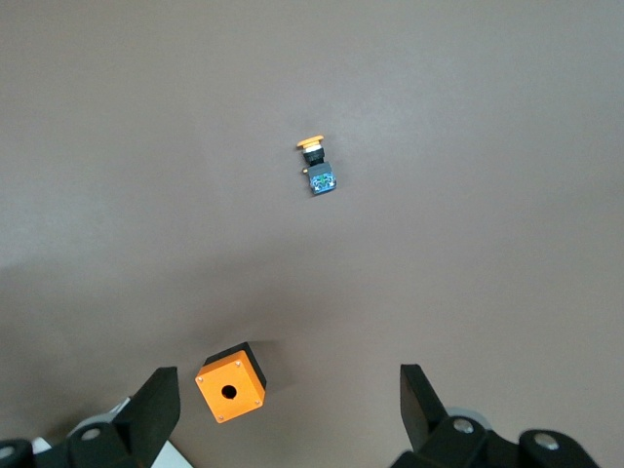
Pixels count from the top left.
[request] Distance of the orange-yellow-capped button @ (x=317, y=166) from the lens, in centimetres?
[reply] 52 centimetres
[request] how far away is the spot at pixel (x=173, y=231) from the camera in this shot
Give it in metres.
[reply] 0.56 metres
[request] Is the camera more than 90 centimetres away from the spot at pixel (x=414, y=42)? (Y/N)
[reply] N
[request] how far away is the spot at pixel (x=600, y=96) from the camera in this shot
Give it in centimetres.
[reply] 54 centimetres
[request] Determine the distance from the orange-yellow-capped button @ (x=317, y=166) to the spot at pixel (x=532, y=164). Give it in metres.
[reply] 0.32 metres
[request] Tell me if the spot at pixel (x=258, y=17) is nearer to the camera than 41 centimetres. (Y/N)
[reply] N
